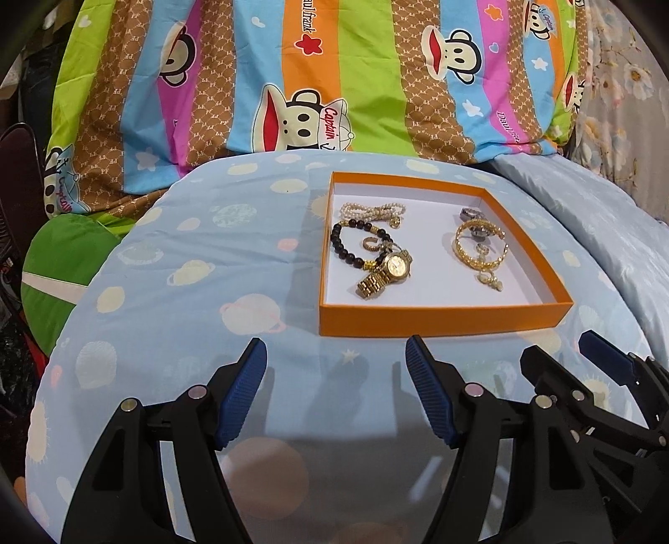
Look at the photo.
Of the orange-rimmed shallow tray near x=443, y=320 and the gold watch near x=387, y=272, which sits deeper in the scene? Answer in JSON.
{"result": "gold watch"}

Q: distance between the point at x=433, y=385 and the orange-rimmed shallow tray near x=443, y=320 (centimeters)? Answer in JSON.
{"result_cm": 7.8}

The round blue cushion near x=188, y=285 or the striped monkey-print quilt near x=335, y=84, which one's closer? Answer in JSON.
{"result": "round blue cushion"}

